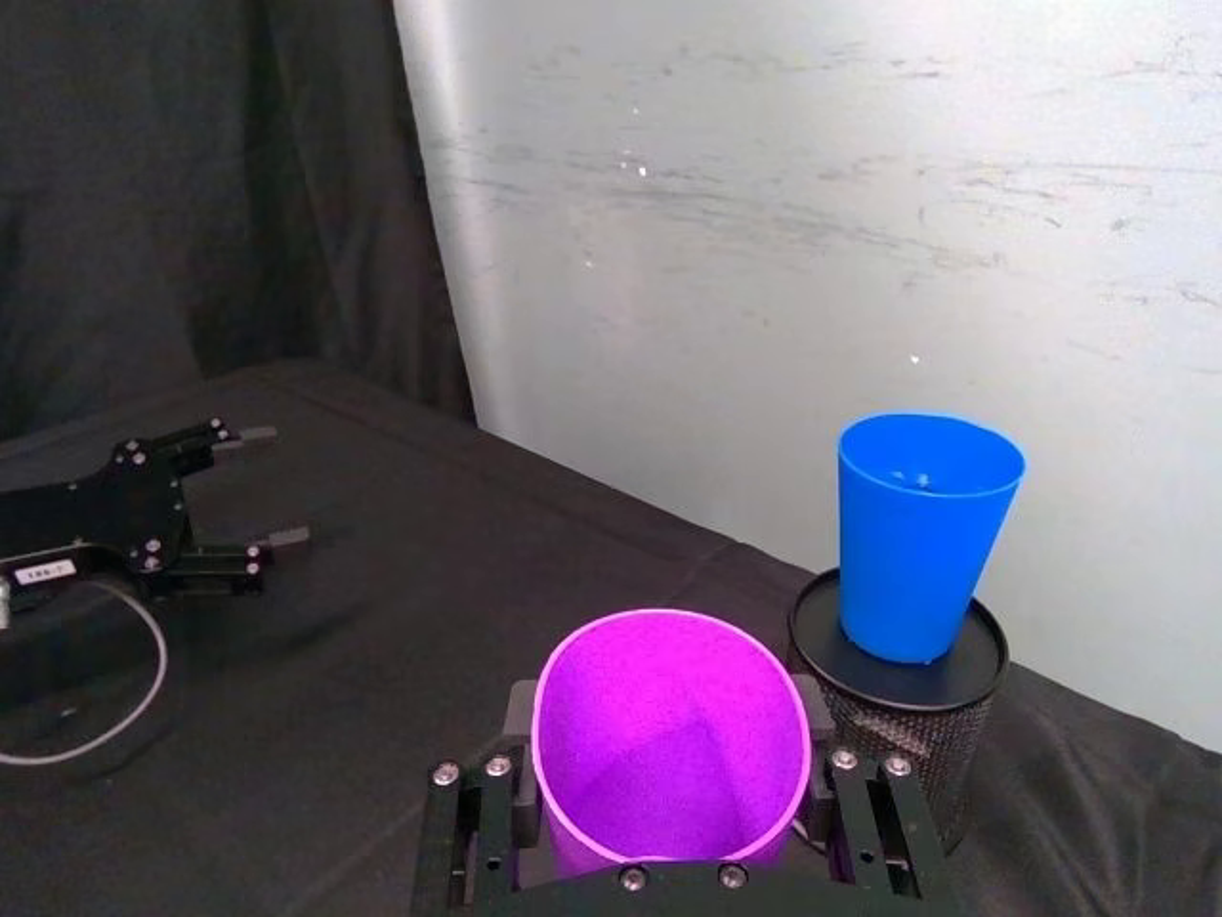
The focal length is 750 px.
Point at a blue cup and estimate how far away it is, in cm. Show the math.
Pixel: (936, 467)
Opposite edges: (931, 415), (931, 660)
Span in pixels = 660 - 415 = 245 px
Physical span: about 9.4 cm
Distance = focal length * physical span / span in pixels = 750 * 9.4 / 245 = 28.8 cm
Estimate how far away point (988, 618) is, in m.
0.307
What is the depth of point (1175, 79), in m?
0.497
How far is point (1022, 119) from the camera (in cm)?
56.2
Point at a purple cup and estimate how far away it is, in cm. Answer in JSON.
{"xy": [669, 734], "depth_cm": 16.8}
